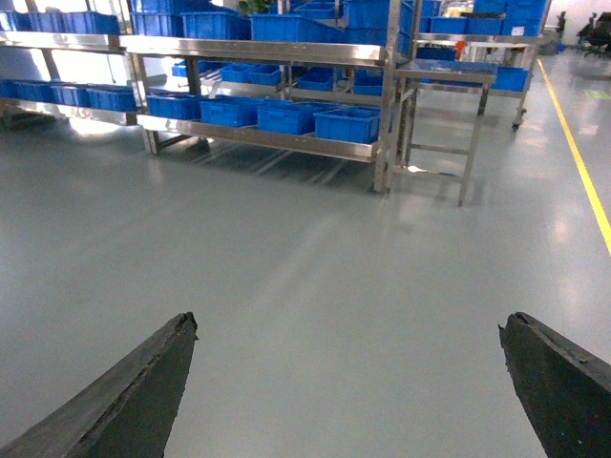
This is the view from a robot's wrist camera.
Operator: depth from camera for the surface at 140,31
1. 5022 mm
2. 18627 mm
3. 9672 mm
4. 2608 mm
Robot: 4
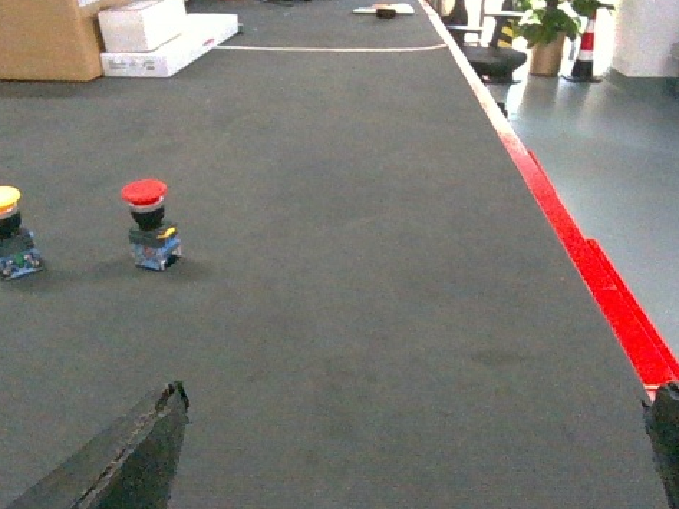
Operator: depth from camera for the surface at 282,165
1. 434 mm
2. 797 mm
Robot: 2
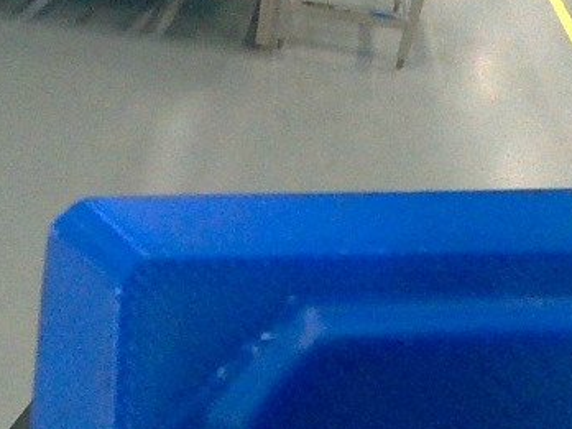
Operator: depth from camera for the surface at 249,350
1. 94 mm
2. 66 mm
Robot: 2
